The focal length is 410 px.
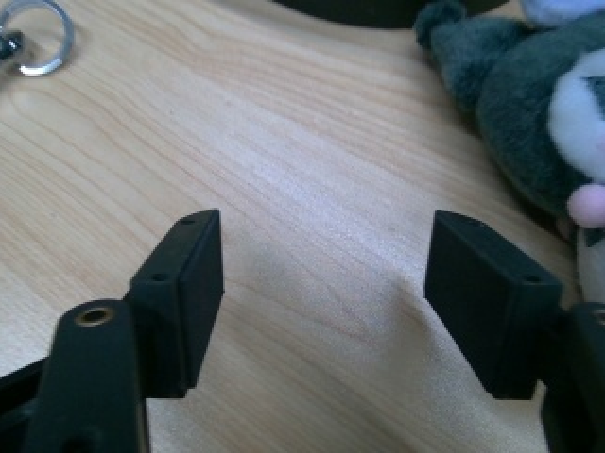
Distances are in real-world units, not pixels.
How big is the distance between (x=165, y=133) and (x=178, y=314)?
90mm

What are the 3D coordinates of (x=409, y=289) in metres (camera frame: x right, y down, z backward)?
(0.030, 0.018, -0.115)

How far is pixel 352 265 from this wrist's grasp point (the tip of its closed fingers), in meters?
0.011

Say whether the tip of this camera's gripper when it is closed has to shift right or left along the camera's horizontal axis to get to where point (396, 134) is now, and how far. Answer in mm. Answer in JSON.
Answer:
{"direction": "right", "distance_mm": 25}

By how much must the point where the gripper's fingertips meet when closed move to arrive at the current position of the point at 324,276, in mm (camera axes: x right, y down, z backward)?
(0, 8, -5)

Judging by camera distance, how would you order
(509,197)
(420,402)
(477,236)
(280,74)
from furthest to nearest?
(280,74), (509,197), (420,402), (477,236)

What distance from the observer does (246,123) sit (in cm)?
14.1

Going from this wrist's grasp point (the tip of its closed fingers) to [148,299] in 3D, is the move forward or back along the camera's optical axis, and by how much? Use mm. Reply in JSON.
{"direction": "back", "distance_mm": 47}

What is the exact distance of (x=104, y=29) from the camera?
162 mm

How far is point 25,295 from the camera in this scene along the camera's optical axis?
0.377ft

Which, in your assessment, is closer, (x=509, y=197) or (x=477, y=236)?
(x=477, y=236)

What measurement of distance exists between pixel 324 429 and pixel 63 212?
0.329 ft

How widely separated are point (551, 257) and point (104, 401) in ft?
0.392

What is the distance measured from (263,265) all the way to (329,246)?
0.066 feet

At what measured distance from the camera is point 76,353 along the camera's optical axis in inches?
2.13

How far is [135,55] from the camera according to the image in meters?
0.155

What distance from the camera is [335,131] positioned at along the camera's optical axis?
139 millimetres

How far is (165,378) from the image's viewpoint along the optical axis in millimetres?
69

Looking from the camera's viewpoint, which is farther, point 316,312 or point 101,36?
point 101,36

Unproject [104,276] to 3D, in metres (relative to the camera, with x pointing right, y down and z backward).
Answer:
(-0.057, 0.015, -0.117)

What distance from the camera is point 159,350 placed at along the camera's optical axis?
6.7 centimetres

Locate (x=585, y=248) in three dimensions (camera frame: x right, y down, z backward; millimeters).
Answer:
(66, 5, -97)

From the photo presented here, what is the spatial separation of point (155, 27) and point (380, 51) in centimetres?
8.9

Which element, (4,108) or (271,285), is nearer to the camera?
(271,285)

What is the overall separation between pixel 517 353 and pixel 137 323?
0.210 feet

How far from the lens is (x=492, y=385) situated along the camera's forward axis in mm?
74

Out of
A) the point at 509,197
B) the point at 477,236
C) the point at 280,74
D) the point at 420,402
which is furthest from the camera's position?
the point at 280,74
